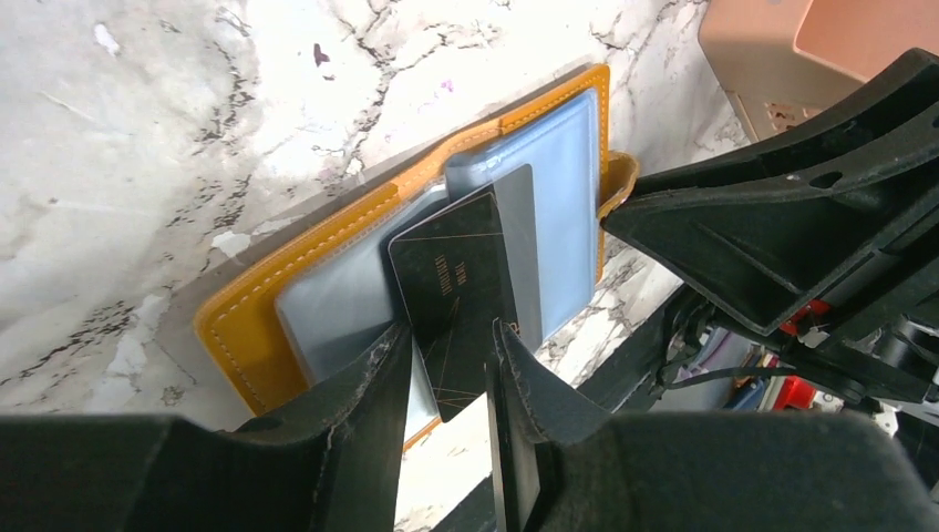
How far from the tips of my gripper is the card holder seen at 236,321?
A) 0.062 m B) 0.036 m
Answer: A
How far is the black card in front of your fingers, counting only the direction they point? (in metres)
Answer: 0.013 m.
